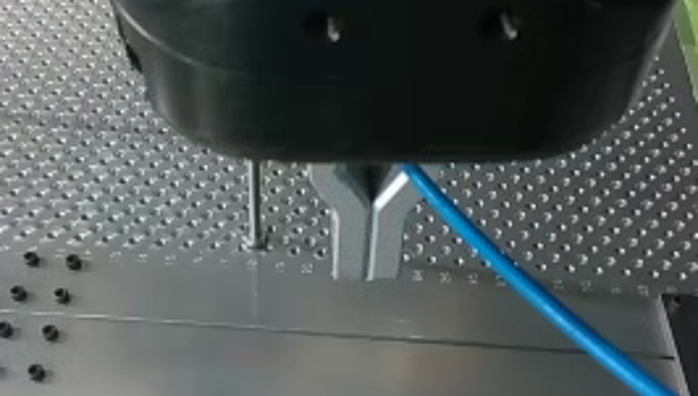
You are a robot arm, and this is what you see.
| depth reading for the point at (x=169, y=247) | 58 cm |
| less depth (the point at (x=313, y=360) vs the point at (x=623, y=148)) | the point at (x=313, y=360) |
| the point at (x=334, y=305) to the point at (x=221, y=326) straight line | 8 cm |
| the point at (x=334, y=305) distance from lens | 56 cm |
